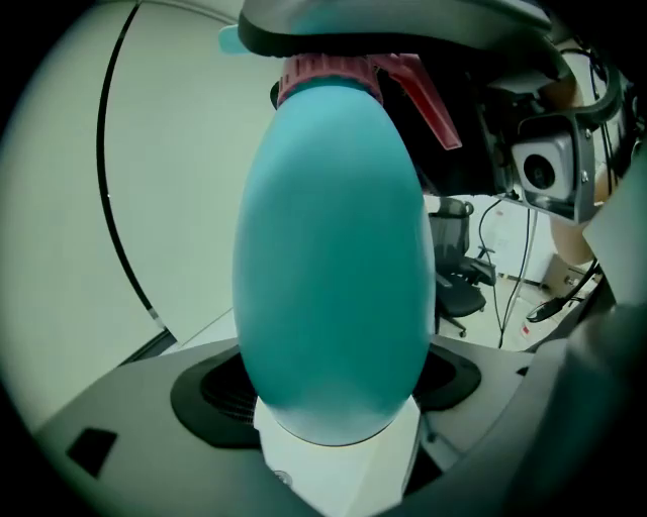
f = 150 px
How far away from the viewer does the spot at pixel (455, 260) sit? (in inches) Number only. 50.8
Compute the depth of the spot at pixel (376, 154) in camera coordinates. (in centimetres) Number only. 5.7
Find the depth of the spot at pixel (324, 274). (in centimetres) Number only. 5.7
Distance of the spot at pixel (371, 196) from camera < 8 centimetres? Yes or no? Yes
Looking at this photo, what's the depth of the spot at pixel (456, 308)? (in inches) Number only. 32.9
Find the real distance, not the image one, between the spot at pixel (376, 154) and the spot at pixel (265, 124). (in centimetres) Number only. 143.7
